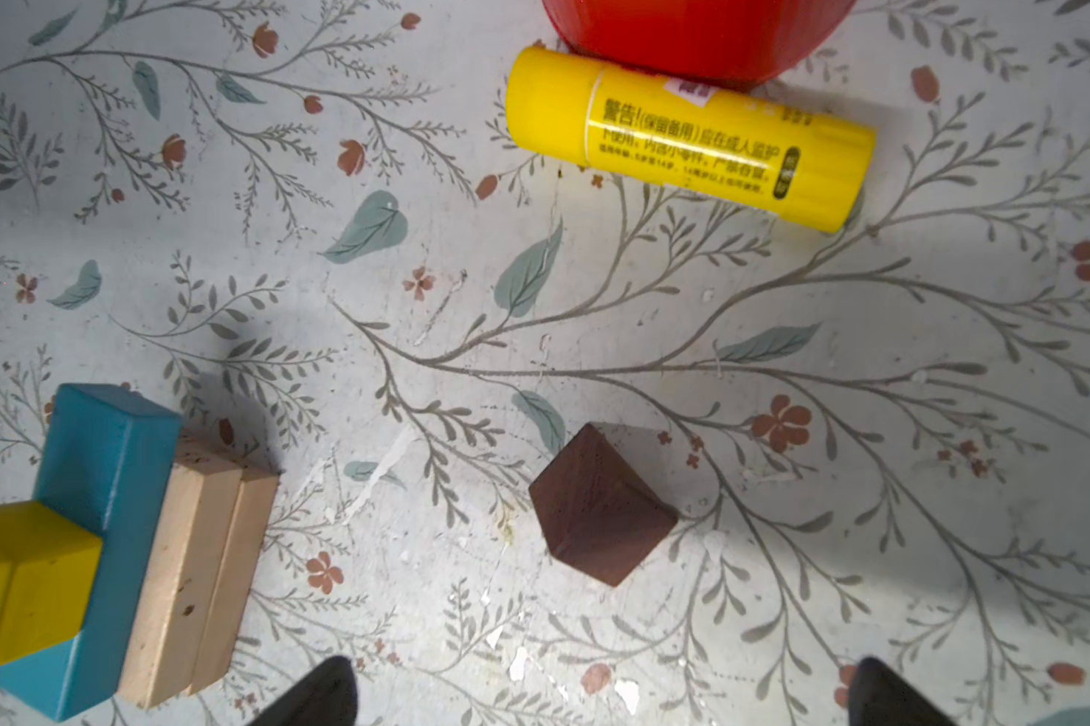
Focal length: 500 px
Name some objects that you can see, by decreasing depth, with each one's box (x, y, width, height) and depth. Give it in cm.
light wooden block: [186, 468, 93, 226], 17.3 cm
light wooden block: [118, 435, 125, 273], 15.5 cm
yellow glue stick: [506, 47, 369, 185], 12.2 cm

